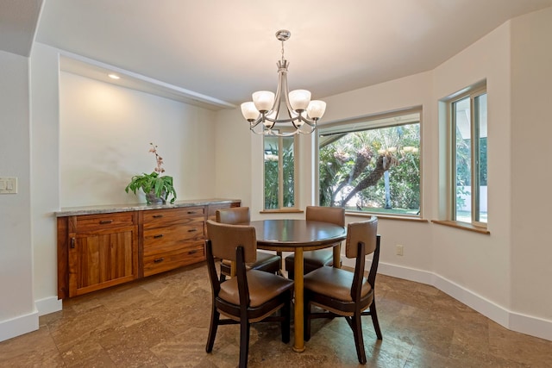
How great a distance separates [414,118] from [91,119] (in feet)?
12.7

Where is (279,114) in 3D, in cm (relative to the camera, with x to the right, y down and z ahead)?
(6, -107, 407)

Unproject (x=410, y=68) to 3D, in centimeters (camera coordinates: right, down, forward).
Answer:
(148, -127, 293)

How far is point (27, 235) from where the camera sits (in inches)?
83.1

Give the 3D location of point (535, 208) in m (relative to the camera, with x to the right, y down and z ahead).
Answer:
(1.97, 0.18, 2.02)

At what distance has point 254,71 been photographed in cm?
296

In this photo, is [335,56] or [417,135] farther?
[417,135]

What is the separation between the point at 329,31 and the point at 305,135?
6.26 feet

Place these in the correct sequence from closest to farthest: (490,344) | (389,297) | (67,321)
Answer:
(490,344)
(67,321)
(389,297)

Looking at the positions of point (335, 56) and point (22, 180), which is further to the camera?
point (335, 56)

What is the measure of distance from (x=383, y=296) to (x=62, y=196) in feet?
11.7

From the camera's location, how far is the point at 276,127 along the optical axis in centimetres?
418

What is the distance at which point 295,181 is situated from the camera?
411 centimetres

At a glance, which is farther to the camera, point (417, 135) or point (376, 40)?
point (417, 135)

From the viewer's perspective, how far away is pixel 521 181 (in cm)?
207

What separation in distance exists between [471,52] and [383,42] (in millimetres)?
859

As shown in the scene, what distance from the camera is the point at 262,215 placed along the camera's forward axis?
4.05m

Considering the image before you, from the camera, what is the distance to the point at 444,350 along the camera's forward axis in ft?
6.00

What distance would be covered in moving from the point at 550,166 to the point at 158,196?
374 cm

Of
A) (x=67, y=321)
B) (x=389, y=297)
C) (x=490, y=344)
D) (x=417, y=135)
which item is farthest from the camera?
(x=417, y=135)

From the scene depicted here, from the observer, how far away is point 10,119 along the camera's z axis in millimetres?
2047

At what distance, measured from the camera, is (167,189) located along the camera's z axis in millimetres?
3363

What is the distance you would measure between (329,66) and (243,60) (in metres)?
0.92
